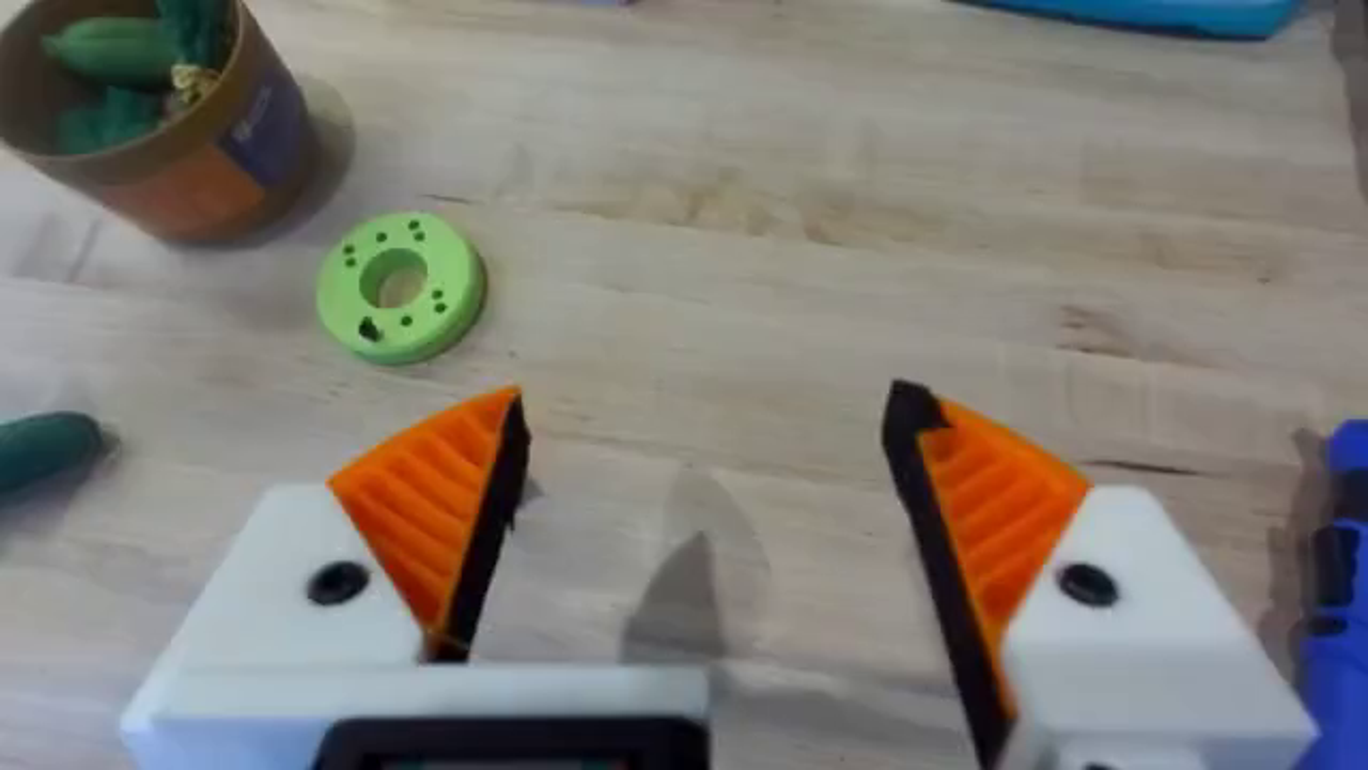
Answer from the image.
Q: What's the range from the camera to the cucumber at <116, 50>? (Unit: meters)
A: Around 0.425m.
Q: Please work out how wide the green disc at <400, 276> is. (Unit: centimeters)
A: My estimate is 8.5cm.
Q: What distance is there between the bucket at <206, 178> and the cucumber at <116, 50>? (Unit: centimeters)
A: Somewhere around 9.5cm.
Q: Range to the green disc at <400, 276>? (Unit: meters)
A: Depth: 0.447m.
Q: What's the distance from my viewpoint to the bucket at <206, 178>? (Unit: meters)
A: 0.410m from the camera.
